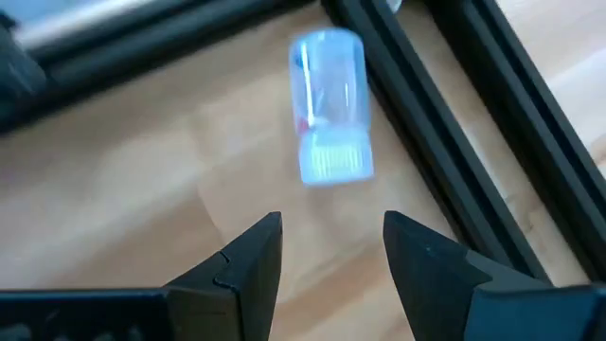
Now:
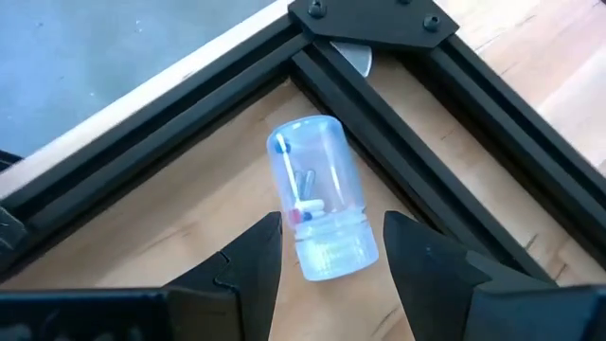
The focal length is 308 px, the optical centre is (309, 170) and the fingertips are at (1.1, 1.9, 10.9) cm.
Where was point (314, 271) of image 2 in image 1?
[313, 174]
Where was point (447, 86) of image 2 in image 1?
[467, 41]
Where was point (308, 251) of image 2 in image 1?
[309, 154]
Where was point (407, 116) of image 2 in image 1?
[425, 64]
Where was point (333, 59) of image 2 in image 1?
out of view
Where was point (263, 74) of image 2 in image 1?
out of view
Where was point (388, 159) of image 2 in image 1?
[401, 95]
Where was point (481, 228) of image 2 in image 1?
[474, 182]
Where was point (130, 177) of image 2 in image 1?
[147, 61]
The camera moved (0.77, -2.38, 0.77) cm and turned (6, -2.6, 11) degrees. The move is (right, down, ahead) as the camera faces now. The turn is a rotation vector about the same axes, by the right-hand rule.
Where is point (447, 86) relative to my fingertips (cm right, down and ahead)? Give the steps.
Match in image 1: (467, 41)
Lens distortion: small
Corrected for the turn = (467, 41) rotated by (-6, 2.6, -11) degrees = (454, 47)
Parallax in y = 47 - 86 = -39 px
Pixels from centre = 47 - 170 = -123 px
Depth = (focal length * move down - pixels from centre * move ahead) / parallax = (308 * (-2.38) - (-123) * 0.77) / (-39) = (-733.04 - (-94.71)) / (-39) = -638.33 / (-39) = 16.4 cm
Right of the camera = (x - centre x) * depth / focal length = (447 - 309) * 16.4 / 308 = 7.3 cm
Down from the camera = (y - centre y) * depth / focal length = (86 - 170) * 16.4 / 308 = -4.5 cm
From the fingertips = (right, down, depth) - fingertips = (7.3, -4.5, 16.4) - (1.1, 1.9, 10.9) = (6.2, -6.4, 5.5) cm
Would the fingertips close on that exact spot? no
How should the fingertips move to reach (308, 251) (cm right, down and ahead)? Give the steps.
Match in image 1: (309, 154)
Lens distortion: small
Corrected for the turn = (309, 154) rotated by (-6, 2.6, -11) degrees = (323, 185)
Parallax in y = 185 - 251 = -66 px
Pixels from centre = 185 - 170 = 15 px
Depth = (focal length * move down - pixels from centre * move ahead) / parallax = (308 * (-2.38) - 15 * 0.77) / (-66) = (-733.04 - 11.55) / (-66) = -744.59 / (-66) = 11.3 cm
Right of the camera = (x - centre x) * depth / focal length = (308 - 309) * 11.3 / 308 = 0.0 cm
Down from the camera = (y - centre y) * depth / focal length = (251 - 170) * 11.3 / 308 = 3.0 cm
From the fingertips = (right, down, depth) - fingertips = (0.0, 3.0, 11.3) - (1.1, 1.9, 10.9) = (-1.1, 1.1, 0.4) cm
Would the fingertips close on that exact spot? maybe
